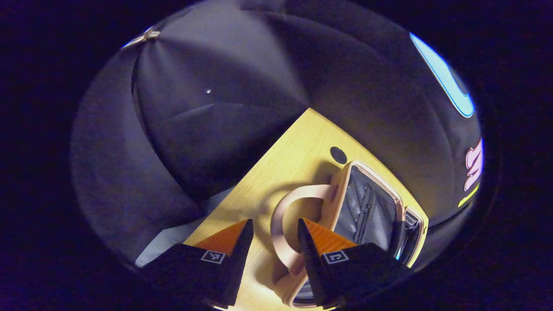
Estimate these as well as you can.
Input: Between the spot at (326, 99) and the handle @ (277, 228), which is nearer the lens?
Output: The handle @ (277, 228).
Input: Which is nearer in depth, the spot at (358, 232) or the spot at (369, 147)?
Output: The spot at (358, 232).
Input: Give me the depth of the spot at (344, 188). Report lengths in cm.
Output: 19.6 cm.
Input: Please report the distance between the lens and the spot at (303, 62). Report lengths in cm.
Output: 26.5 cm.
